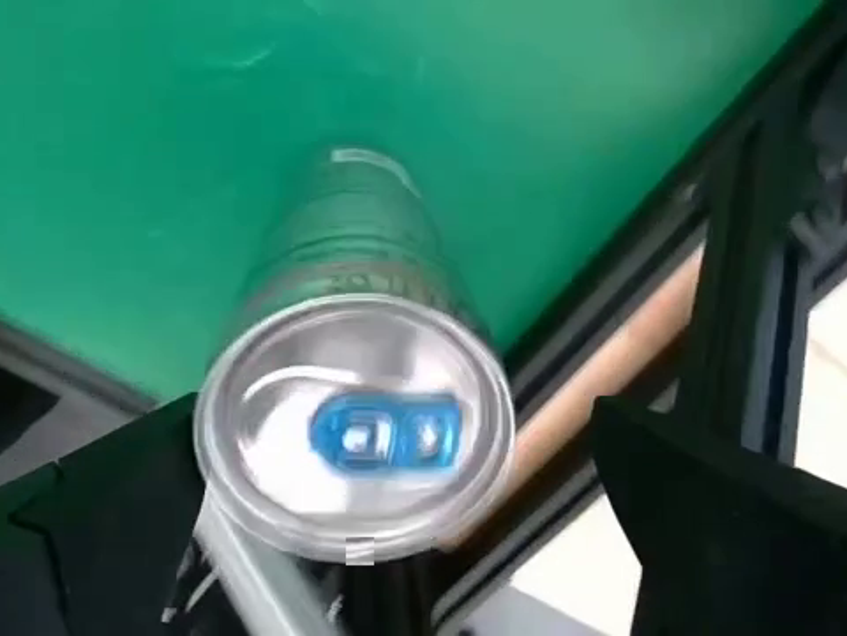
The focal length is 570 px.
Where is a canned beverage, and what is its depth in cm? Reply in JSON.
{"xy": [355, 416], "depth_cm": 8.8}
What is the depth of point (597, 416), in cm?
10.5
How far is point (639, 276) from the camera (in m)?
0.197
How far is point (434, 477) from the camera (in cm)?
9.0
